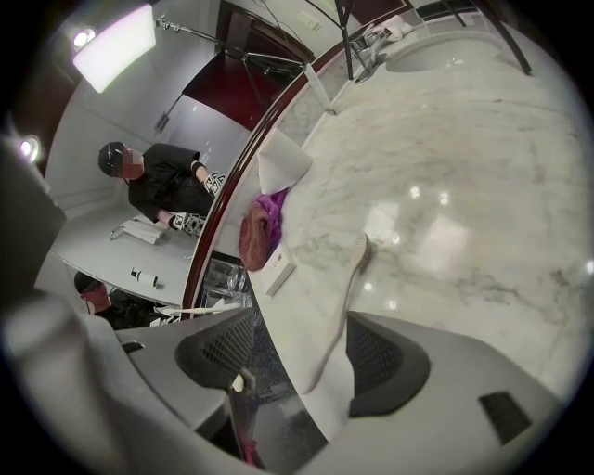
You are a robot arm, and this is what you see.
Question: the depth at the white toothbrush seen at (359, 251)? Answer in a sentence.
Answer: I'd estimate 0.123m.

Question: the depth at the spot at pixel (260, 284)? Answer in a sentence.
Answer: I'd estimate 0.274m.

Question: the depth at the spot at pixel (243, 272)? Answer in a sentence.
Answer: I'd estimate 0.350m.

